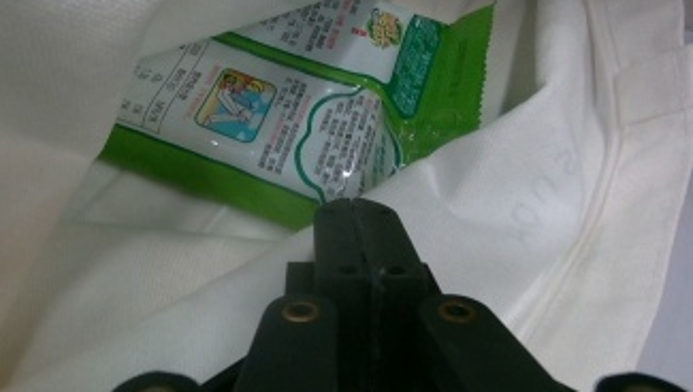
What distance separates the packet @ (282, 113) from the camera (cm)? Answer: Roughly 15.2 centimeters
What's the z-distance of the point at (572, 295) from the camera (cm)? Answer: Roughly 16.2 centimeters
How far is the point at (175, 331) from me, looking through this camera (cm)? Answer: Roughly 9.3 centimeters
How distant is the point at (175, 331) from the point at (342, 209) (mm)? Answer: Roughly 43 millimeters
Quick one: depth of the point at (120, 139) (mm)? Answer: Roughly 143 millimeters
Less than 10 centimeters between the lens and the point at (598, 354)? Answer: No
